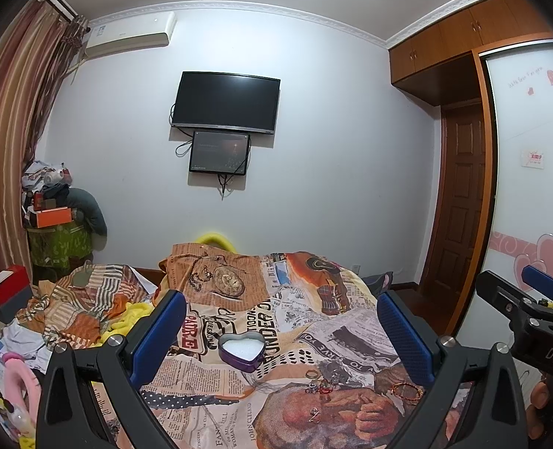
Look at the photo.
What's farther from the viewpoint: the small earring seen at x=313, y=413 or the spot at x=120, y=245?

the spot at x=120, y=245

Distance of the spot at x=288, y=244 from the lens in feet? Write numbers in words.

six feet

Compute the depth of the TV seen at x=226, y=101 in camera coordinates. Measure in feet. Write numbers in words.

five feet

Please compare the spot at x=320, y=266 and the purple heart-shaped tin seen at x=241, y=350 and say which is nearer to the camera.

the purple heart-shaped tin seen at x=241, y=350

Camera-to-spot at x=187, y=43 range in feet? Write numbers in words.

four feet

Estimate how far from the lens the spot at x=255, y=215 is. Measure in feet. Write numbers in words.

five feet

